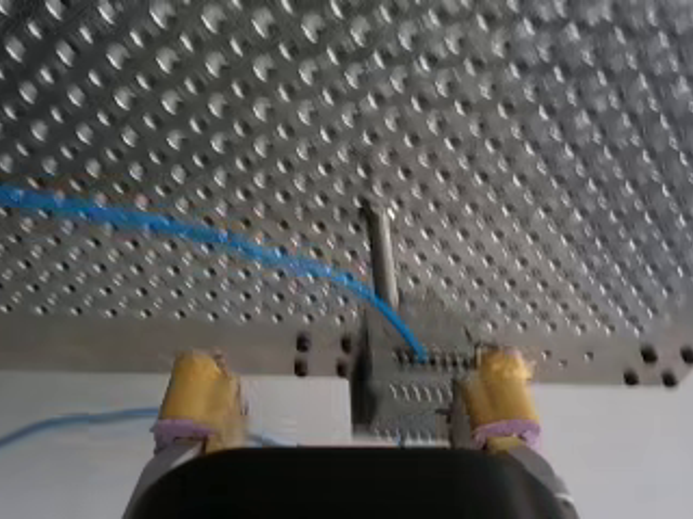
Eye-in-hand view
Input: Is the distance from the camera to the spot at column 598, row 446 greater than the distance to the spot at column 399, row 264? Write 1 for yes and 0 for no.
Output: 1
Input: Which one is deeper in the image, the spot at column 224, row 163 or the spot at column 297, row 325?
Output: The spot at column 297, row 325
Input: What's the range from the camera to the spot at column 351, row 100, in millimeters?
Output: About 298 mm
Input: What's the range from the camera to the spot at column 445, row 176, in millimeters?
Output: About 335 mm
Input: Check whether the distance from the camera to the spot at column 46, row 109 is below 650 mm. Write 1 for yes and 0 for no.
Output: 1
